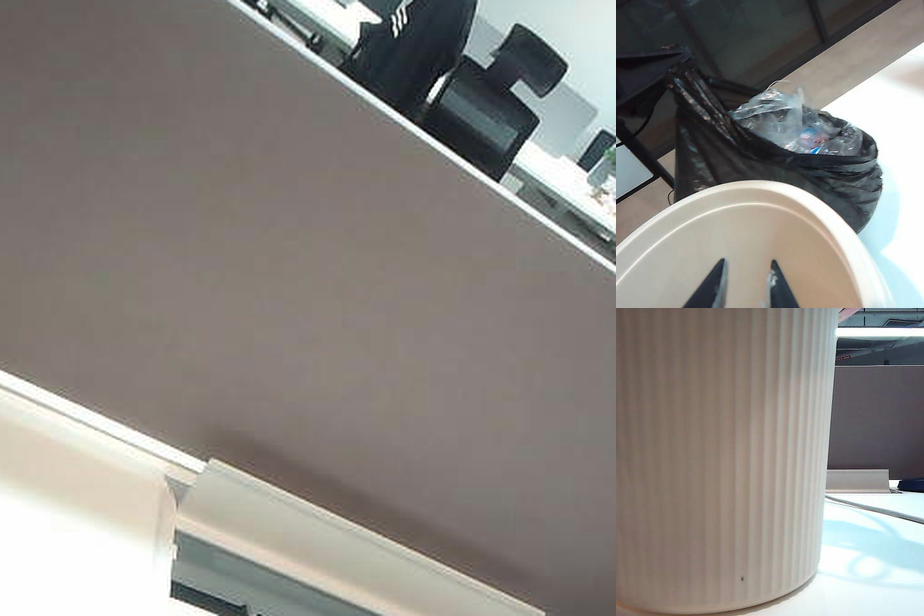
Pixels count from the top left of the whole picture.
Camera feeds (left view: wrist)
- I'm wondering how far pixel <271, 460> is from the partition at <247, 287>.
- 0.173m
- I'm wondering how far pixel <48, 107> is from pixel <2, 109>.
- 0.028m
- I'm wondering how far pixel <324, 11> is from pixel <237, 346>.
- 3.142m
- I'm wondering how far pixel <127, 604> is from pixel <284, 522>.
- 0.163m
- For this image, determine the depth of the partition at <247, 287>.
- 0.606m
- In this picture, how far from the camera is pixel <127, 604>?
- 0.565m
